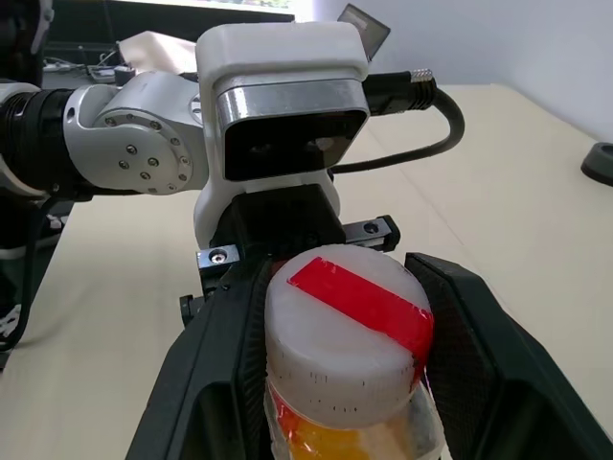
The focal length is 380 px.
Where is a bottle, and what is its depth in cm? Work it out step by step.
Location: (347, 359)
Edge pixels: (267, 352), (428, 352)
Size in the image = 428 - 267 = 161 px
Real size ≈ 3.4 cm
Depth = focal length × real size / size in the image = 380 × 3.4 / 161 = 8.0 cm
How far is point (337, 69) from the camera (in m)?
0.097
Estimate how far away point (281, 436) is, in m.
0.092
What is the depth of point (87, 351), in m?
0.283
